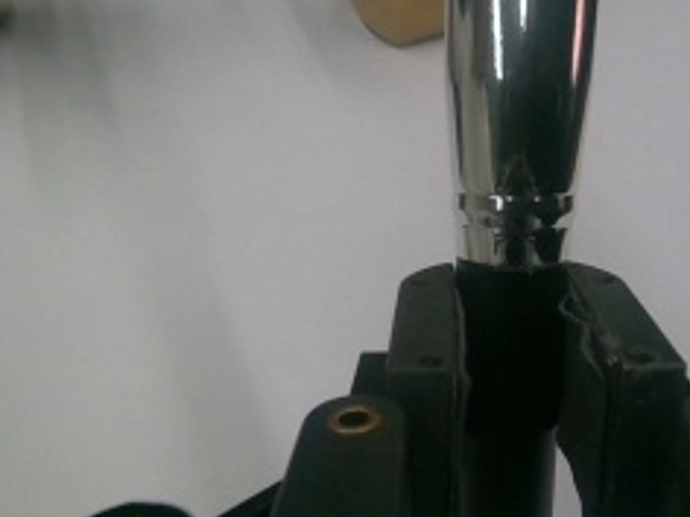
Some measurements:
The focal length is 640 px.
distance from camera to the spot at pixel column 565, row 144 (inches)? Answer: 2.8
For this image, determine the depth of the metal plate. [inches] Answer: not in the image
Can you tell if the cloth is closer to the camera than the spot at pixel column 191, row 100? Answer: not in this picture
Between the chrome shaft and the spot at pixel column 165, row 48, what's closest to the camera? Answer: chrome shaft
